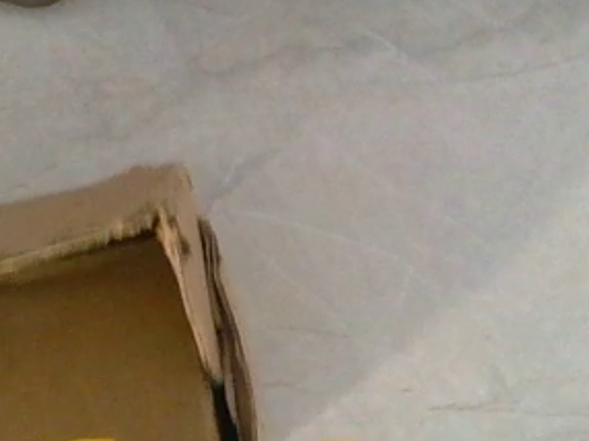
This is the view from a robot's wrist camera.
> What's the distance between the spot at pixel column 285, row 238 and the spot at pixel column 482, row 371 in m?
0.070 meters
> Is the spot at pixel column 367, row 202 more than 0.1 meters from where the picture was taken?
yep
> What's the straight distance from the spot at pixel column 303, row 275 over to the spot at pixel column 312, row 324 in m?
0.015 meters
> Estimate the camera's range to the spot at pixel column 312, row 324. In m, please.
0.243 meters
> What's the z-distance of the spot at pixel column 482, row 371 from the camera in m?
0.249 meters
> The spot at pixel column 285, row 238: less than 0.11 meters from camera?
nope
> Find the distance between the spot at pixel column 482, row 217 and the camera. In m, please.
0.247 meters
